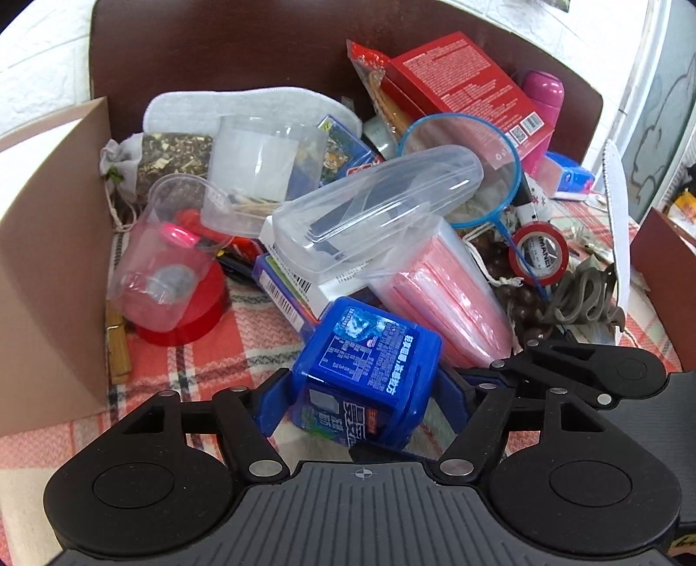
less depth (the surface at (309, 323) vs the surface at (436, 69)): surface at (309, 323)
the surface at (568, 59) depth (cm): 40.5
the surface at (557, 217) distance to camera (cm): 41.2
depth to the surface at (241, 211) (cm): 20.7
